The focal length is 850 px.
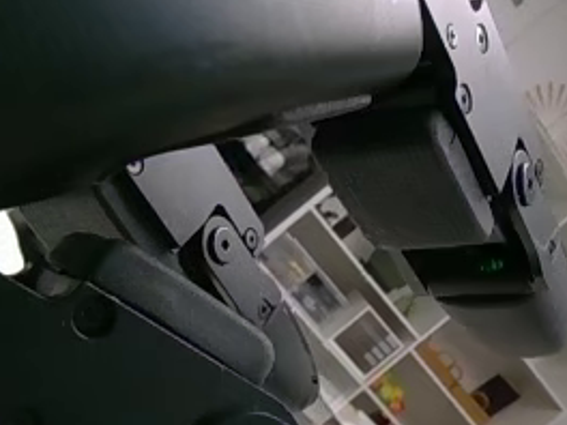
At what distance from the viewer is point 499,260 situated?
0.148 metres

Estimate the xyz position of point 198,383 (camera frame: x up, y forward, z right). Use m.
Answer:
(-0.020, 0.098, -0.010)

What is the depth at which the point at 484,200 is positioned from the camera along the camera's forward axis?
0.134 m

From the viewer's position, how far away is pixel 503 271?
0.488 ft

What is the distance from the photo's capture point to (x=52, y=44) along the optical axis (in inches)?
2.56

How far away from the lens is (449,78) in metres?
0.120

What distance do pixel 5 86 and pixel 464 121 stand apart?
2.94 inches

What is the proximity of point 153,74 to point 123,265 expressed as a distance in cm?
3.2

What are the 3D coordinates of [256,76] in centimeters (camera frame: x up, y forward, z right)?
(1.2, 7.8, -0.2)

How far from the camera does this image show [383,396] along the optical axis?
12.450 feet

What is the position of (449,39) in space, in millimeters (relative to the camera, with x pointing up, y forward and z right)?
(24, 119, 23)

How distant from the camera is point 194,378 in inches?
3.85

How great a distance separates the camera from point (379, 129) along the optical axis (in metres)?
0.127

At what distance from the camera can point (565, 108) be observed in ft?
11.342

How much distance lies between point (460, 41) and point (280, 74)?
5.0 cm
